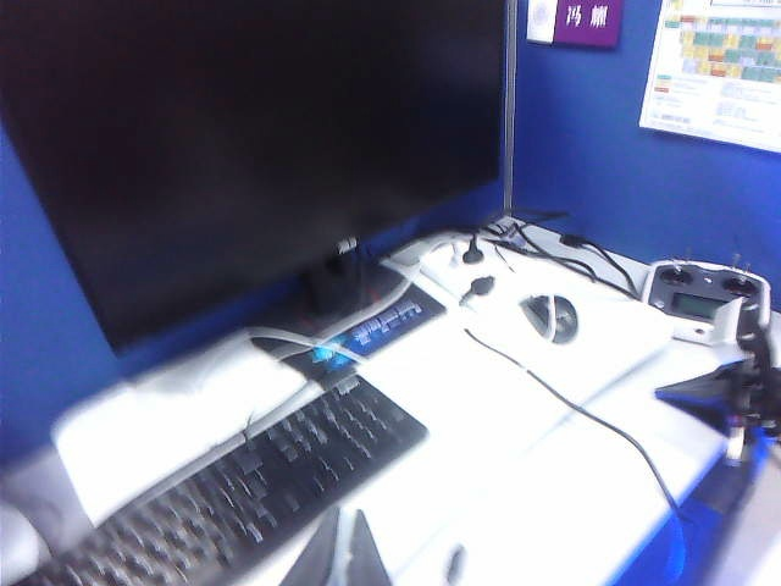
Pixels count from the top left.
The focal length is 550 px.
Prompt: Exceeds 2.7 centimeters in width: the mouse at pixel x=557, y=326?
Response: yes

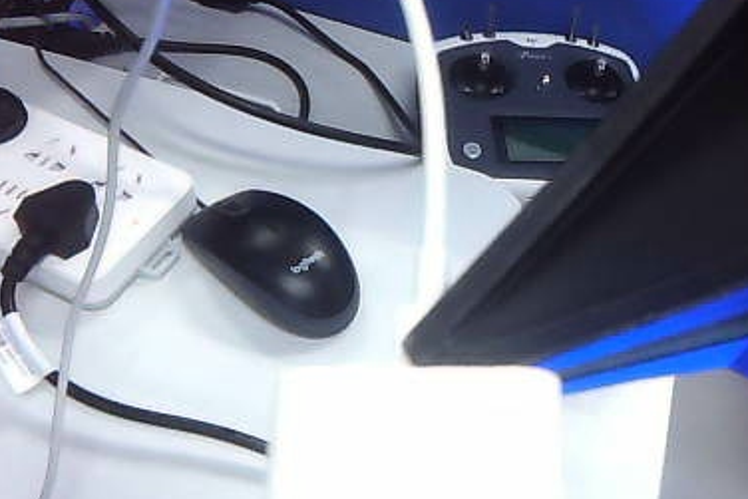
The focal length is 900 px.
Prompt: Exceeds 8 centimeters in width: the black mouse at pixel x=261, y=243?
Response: no

